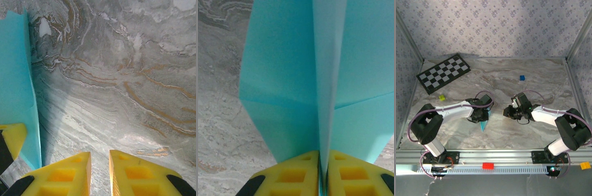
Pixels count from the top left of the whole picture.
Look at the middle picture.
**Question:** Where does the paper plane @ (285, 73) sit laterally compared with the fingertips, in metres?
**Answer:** left 0.020

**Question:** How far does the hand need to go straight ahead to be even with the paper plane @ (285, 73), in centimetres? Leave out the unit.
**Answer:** 1.5

